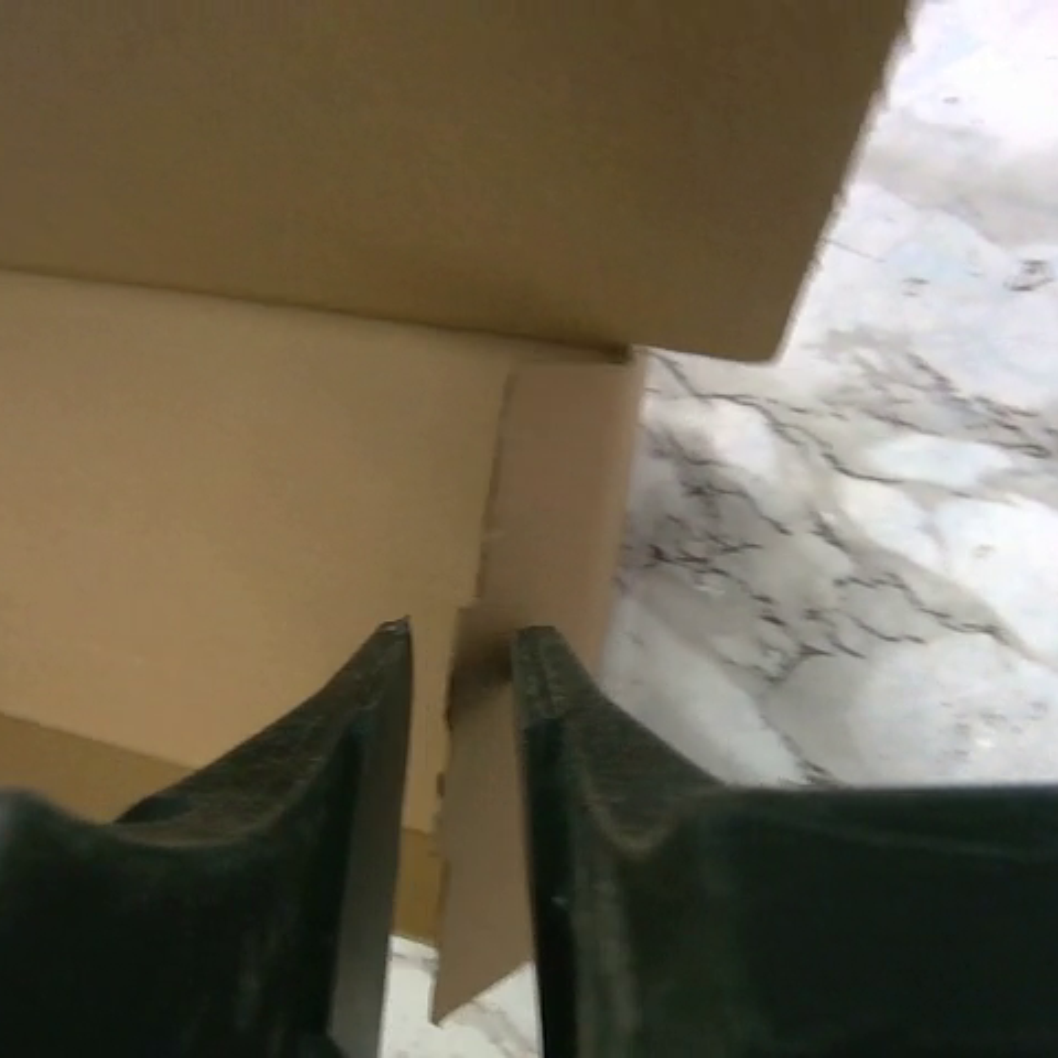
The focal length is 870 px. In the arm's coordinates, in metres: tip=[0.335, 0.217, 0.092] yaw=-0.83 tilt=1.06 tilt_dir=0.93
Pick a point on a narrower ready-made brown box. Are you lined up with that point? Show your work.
Narrower ready-made brown box: pixel (217, 320)
Where the gripper would land, going straight down: (462, 639)
Gap right in the image ~ -0.067 m
Gap up in the image ~ 0.075 m
Image right, in the arm's axes = (cos(yaw), sin(yaw)) = (cos(-0.83), sin(-0.83)) = (0.675, -0.738)
Image up, in the arm's axes = (-sin(yaw), cos(yaw)) = (0.738, 0.675)
Move = gap right * image right + gap up * image up = -0.067 * (0.675, -0.738) + 0.075 * (0.738, 0.675) = (0.010, 0.100) m
New position = tip + move = (0.335, 0.217) + (0.010, 0.100) = (0.345, 0.317) m
Distance to move = sqrt(0.010**2 + 0.100**2) = 0.100 m
Lined up (within 0.02 m)? 0.100 >= 0.02, so no
